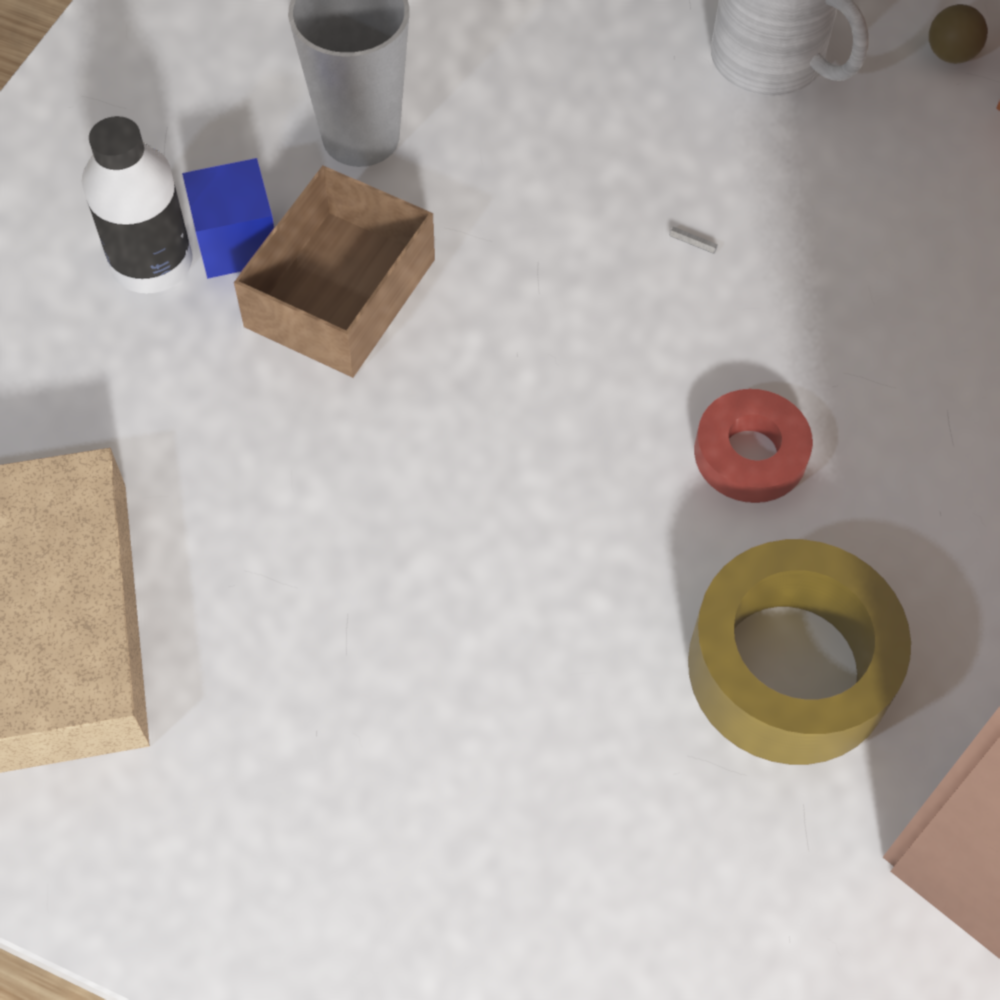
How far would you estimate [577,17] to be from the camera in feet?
3.746

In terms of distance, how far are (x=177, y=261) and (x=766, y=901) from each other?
20.78 inches

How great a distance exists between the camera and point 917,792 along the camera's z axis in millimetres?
868

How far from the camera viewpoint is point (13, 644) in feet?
2.803

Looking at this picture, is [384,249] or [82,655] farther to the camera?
[384,249]

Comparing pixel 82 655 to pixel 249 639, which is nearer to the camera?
pixel 82 655

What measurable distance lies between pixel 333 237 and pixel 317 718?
1.087 feet

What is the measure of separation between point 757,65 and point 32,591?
1.941 ft

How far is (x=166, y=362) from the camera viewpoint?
3.270 feet

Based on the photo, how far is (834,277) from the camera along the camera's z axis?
1.034m

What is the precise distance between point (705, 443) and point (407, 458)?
0.179 metres

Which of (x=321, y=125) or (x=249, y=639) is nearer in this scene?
(x=249, y=639)

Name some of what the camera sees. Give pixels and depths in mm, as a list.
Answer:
- tray [336,270]: 1028 mm

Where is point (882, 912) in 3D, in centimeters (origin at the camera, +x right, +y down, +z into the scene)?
(20.0, 21.6, 83.6)

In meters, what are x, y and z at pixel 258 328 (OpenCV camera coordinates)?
(-0.151, -0.107, 1.001)

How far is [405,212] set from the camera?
1006mm

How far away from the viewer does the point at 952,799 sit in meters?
0.738

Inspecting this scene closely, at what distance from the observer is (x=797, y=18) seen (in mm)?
1046
